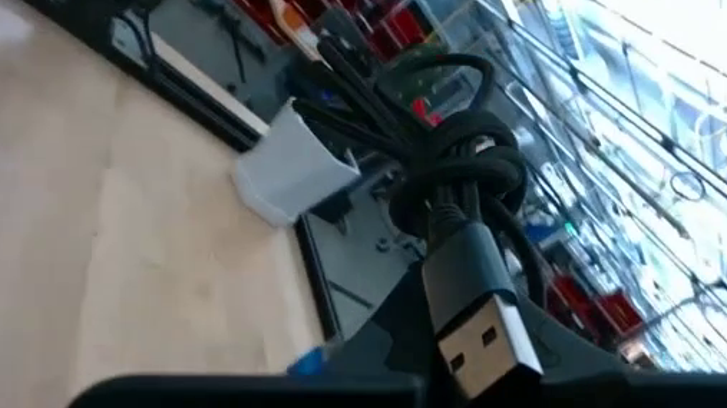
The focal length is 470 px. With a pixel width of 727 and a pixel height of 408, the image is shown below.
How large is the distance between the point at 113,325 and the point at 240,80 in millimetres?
3402

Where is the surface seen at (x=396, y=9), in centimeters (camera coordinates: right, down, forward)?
(30.8, -177.8, 418.7)

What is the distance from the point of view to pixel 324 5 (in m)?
3.96

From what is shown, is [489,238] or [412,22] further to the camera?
[412,22]

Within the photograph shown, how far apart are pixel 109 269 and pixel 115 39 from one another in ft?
1.14

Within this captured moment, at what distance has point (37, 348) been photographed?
30.6cm

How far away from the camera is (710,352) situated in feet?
14.75

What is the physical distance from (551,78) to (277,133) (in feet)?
18.09

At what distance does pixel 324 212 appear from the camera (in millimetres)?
3123

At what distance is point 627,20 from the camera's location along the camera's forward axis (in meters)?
4.54

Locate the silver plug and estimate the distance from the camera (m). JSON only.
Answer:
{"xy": [473, 341], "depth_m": 0.072}

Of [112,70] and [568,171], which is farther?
[568,171]

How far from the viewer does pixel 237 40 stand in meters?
4.13

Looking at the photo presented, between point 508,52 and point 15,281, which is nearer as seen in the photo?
point 15,281

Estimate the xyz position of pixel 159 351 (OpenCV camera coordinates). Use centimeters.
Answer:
(-16.2, 11.8, 38.1)

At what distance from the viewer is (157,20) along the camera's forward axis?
2.95m

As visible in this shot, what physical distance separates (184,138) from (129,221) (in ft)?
0.69

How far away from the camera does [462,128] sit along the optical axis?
0.420 feet
